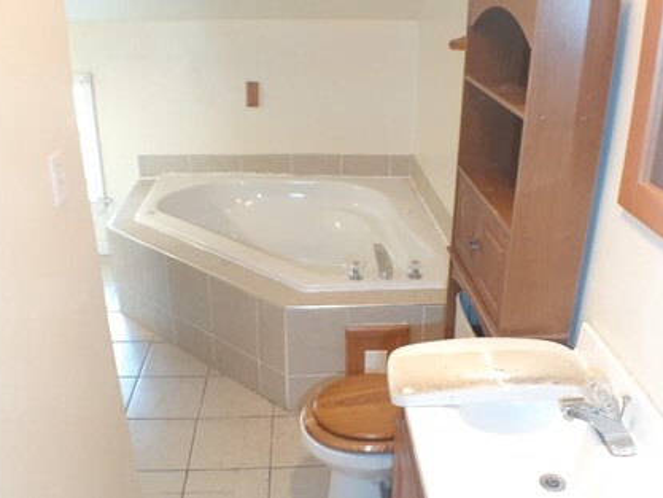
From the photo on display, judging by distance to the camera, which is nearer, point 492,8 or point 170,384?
point 492,8

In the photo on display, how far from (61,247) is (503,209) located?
2.98 feet

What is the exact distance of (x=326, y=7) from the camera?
3162 millimetres

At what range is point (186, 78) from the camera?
344 cm

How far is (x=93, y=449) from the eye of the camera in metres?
1.51

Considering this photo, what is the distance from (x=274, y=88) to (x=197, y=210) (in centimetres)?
77

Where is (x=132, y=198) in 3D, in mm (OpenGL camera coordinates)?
(-1013, 261, -3373)

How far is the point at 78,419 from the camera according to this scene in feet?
4.69

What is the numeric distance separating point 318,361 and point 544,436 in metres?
1.30

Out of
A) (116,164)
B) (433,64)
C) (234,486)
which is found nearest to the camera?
(234,486)

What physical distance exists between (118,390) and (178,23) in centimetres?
226

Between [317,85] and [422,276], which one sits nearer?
[422,276]

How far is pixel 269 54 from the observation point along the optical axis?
3409mm

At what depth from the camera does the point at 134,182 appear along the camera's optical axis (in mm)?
3650

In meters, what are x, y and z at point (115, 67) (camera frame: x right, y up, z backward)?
(-1.12, 0.95, -3.44)

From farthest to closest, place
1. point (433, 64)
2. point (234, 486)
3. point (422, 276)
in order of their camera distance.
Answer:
1. point (433, 64)
2. point (422, 276)
3. point (234, 486)

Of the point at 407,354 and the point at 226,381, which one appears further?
the point at 226,381

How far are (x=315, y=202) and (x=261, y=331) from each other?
1234mm

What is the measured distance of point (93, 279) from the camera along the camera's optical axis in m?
1.52

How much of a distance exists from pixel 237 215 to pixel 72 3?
126 centimetres

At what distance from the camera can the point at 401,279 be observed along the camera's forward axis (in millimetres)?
2498

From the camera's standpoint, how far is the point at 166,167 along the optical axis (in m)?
3.62

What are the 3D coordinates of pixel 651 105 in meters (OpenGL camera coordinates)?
(0.53, 0.24, -1.01)
